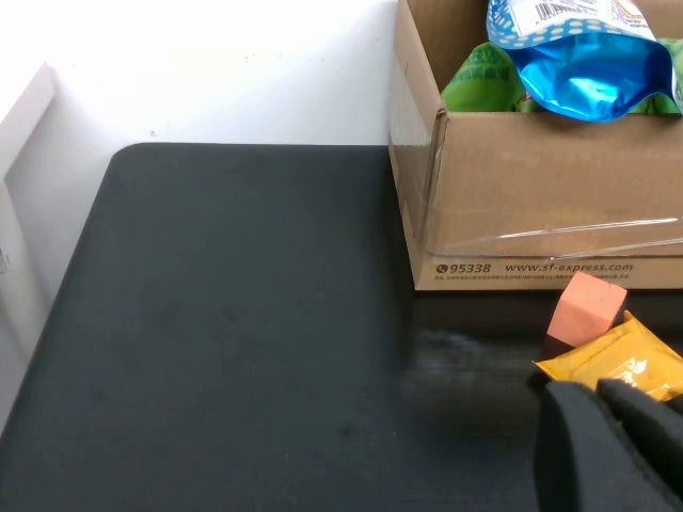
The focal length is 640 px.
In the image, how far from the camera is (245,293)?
487mm

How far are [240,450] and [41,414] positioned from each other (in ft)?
0.417

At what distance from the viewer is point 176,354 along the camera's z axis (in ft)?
1.440

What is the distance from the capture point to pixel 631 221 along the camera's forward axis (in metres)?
0.445

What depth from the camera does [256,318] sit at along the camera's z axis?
1.531 ft

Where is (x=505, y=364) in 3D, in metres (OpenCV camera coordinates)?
(0.114, 0.068, 0.441)

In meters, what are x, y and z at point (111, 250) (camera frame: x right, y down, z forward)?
(-0.182, -0.012, 0.521)

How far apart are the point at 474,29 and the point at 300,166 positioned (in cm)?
19.9

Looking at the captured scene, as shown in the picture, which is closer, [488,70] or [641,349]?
[641,349]

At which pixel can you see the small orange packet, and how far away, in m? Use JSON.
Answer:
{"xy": [620, 357], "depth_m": 0.409}

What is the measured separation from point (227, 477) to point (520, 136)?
26.6 cm

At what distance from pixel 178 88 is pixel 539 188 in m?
0.353

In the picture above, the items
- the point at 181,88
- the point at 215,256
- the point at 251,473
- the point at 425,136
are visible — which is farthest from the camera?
the point at 181,88

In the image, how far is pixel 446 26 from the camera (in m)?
0.556

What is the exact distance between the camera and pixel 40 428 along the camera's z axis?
1.284 feet

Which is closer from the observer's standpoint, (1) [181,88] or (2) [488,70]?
(2) [488,70]

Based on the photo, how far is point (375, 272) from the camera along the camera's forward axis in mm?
510

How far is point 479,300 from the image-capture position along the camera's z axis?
48.9 cm
